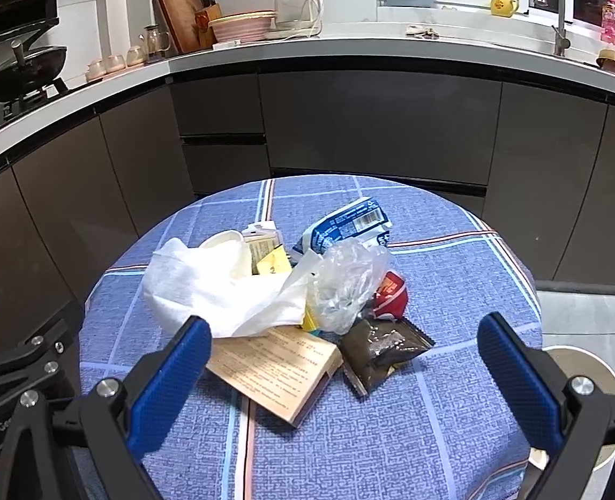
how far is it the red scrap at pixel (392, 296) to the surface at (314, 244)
Approx. 11.1 cm
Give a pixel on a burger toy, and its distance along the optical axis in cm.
No burger toy in this image
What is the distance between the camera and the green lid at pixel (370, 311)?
Green lid not found
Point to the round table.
(452, 285)
